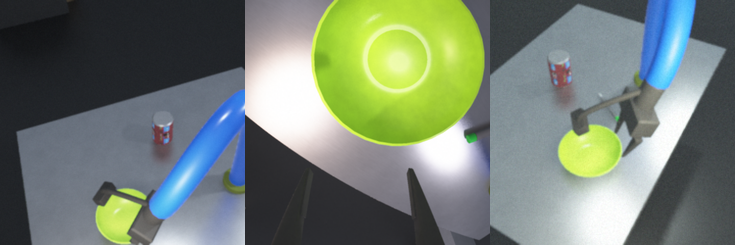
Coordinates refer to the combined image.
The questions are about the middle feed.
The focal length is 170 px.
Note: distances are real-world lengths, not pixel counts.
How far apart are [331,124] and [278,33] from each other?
0.443 ft

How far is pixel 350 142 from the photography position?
0.768 feet

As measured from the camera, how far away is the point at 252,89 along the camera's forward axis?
19.5cm

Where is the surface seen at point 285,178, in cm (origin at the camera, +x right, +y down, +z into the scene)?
(-59.2, 40.7, 109.1)

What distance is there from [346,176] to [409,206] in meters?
0.147

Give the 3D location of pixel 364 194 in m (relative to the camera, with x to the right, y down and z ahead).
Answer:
(-0.021, 0.524, 1.163)

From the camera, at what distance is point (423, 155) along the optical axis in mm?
248

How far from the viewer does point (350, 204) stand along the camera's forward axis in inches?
47.92

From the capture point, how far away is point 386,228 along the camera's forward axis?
141.0 cm

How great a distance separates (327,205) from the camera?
4.005ft

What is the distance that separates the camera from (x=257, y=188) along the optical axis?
1.157 m

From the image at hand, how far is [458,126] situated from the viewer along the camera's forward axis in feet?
0.747

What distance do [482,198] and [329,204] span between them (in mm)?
1158

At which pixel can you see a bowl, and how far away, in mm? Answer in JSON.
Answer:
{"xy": [397, 67], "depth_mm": 187}

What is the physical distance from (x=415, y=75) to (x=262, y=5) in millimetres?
212
